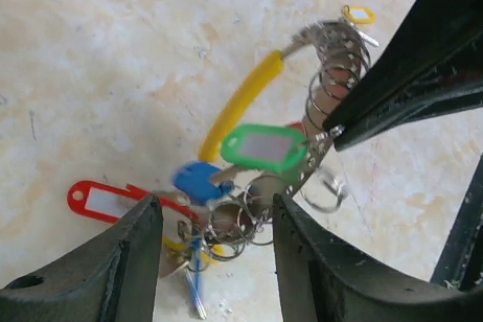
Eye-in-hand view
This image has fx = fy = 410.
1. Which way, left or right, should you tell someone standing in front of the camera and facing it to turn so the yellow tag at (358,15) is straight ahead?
Left
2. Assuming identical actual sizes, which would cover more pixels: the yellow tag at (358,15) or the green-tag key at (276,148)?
The green-tag key
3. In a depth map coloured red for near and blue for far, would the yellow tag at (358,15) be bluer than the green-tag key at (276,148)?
Yes
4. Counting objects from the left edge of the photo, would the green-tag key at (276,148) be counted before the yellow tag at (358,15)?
Yes
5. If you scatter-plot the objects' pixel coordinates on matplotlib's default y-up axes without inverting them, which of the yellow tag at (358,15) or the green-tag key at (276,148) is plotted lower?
The yellow tag
